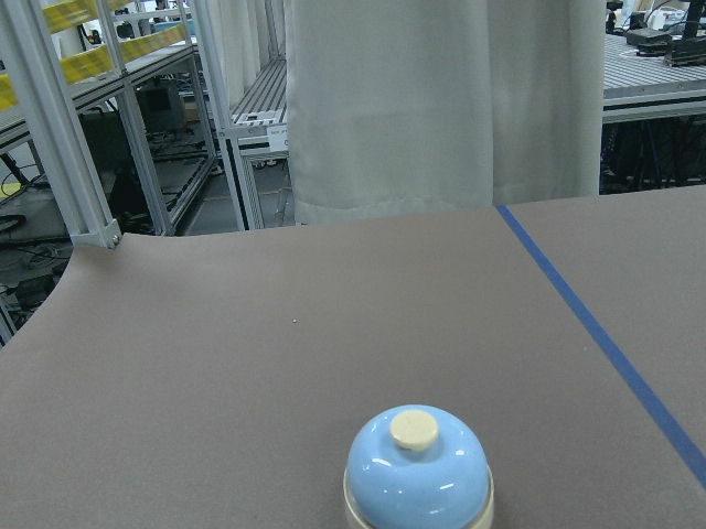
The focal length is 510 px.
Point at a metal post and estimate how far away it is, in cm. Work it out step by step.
Pixel: (33, 65)
Edges: (31, 133), (76, 117)
Apparent size = sqrt((76 - 31)^2 + (133 - 117)^2) = 48 px
Real size: about 3.8 cm
Depth = focal length * real size / apparent size = 510 * 3.8 / 48 = 40.4 cm
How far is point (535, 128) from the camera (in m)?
1.024
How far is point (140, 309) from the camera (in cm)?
40.6
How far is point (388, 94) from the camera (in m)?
0.983
